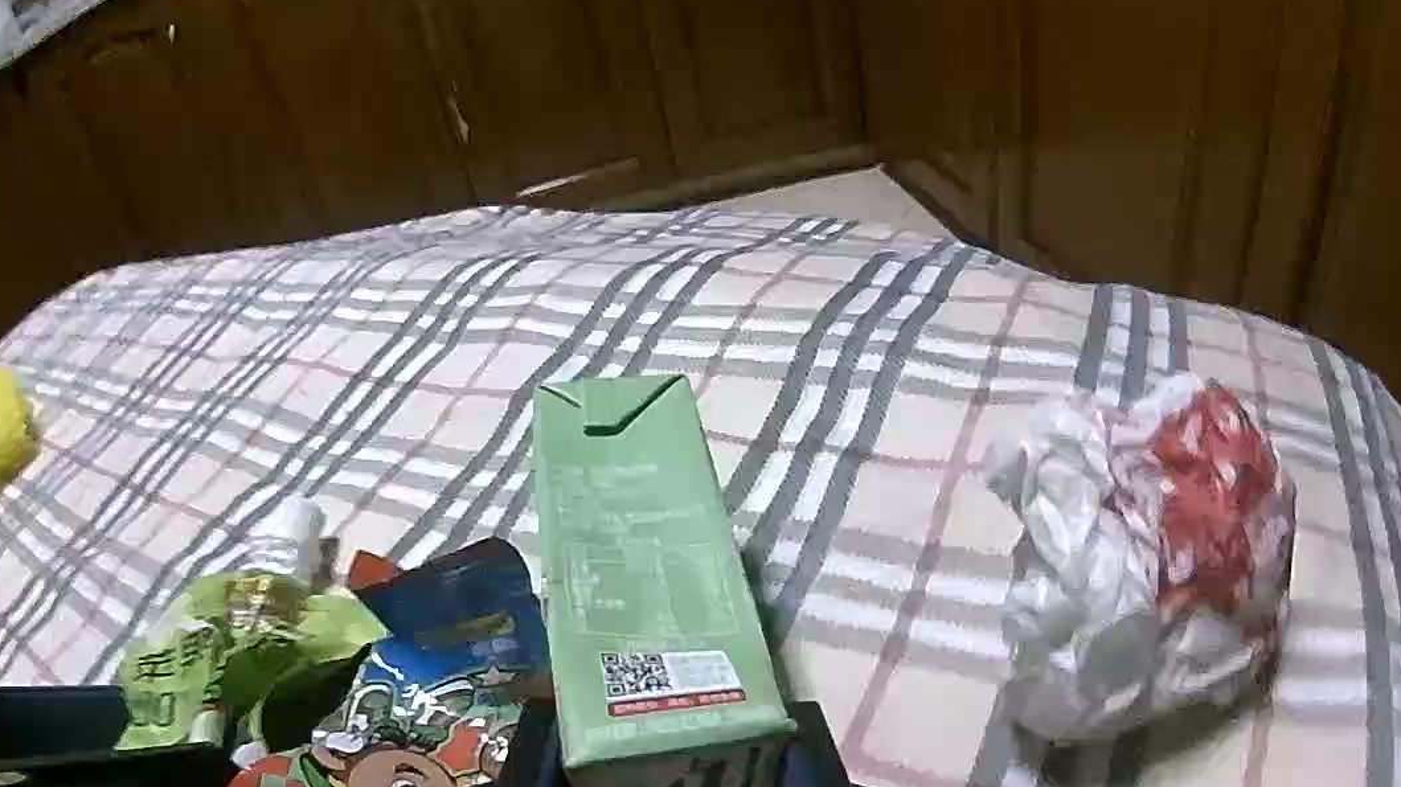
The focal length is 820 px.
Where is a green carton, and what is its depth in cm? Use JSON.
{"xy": [672, 717], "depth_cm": 10.6}
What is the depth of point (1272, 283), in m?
0.524
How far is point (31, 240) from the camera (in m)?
1.136
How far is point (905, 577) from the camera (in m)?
0.172
